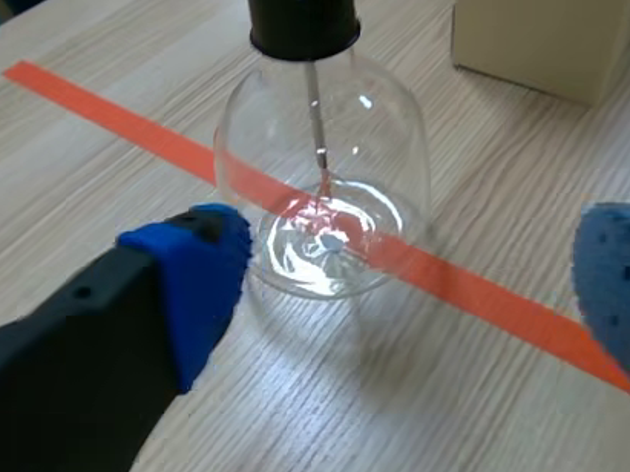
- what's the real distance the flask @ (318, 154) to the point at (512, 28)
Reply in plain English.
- The vector from the flask @ (318, 154) to the point at (512, 28) has a length of 18.1 cm.
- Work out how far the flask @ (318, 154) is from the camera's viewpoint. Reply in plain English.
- The camera is separated from the flask @ (318, 154) by 22.8 cm.
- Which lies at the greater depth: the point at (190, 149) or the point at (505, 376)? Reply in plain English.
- Of the two, the point at (190, 149) and the point at (505, 376), the farther is the point at (190, 149).
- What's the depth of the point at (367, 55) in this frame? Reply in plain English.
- In this image, the depth of the point at (367, 55) is roughly 40.0 cm.
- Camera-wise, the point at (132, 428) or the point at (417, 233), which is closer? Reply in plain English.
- For the point at (132, 428) versus the point at (417, 233), closer to the camera is the point at (132, 428).
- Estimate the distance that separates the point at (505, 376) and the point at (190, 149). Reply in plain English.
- As the crow flies, the point at (505, 376) to the point at (190, 149) is 22.0 cm.
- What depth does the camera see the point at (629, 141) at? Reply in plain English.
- From where the picture was taken, the point at (629, 141) is about 31.7 cm away.
